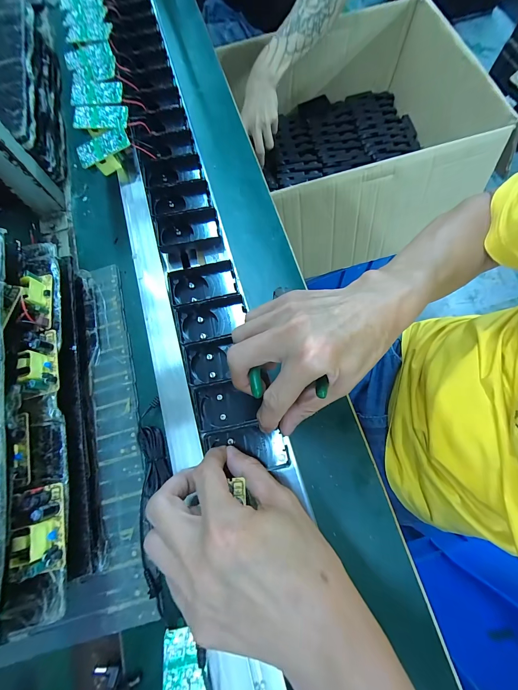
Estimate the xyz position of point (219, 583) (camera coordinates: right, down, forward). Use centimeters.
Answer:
(-2.1, 13.0, 15.0)

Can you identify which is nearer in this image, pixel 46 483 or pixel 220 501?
pixel 220 501

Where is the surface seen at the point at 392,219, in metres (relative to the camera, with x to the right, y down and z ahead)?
(0.271, -0.254, 0.557)

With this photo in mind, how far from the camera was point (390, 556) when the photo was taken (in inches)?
11.15

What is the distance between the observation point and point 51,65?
47.2 cm

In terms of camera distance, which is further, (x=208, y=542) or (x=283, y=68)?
(x=283, y=68)

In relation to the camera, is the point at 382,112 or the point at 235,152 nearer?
the point at 235,152

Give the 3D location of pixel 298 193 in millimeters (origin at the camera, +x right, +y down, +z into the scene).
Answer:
(68, -259, 470)

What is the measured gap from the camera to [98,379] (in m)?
0.330

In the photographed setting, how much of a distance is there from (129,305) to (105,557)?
0.922 feet

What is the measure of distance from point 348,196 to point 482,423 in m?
0.410

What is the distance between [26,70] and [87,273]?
32.9cm

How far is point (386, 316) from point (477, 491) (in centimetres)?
27.3

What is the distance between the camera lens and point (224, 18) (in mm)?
705

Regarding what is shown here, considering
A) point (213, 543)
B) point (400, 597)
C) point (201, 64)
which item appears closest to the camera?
point (213, 543)

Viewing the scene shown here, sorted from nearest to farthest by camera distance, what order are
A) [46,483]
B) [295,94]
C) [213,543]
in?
[213,543] < [46,483] < [295,94]

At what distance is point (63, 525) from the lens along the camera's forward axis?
0.760 ft

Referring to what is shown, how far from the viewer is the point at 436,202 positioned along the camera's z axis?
0.545m

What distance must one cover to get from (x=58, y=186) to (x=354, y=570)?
63.5cm

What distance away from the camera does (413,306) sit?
0.227m

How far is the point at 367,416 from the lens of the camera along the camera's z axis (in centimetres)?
41.5

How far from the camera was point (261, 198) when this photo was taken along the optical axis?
1.356 ft

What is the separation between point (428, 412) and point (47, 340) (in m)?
0.451
